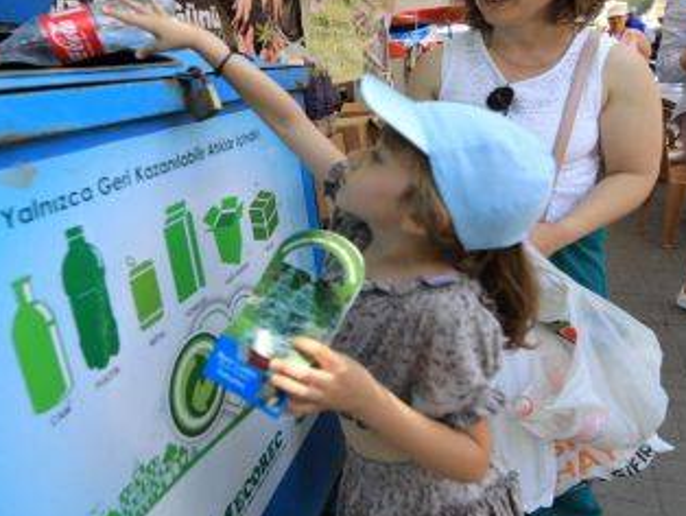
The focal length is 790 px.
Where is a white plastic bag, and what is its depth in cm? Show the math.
Position in the image: (577, 392)
Opposite edges: (566, 488), (590, 291)
Span in the image = sqrt((590 - 566)^2 + (488 - 291)^2) = 198 px
Real span: about 38.9 cm
Depth = focal length * real span / span in the image = 790 * 38.9 / 198 = 155.2 cm
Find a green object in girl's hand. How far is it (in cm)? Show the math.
Position in the image: (285, 315)
Opposite edges: (228, 390), (346, 239)
Span in the image = sqrt((346 - 228)^2 + (390 - 239)^2) = 192 px
Real span: about 24.6 cm
Depth = focal length * real span / span in the image = 790 * 24.6 / 192 = 101.2 cm
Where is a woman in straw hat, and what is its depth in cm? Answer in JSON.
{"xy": [553, 95], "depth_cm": 158.5}
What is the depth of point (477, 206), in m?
1.058
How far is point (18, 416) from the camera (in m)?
0.989
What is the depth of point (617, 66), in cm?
159.8
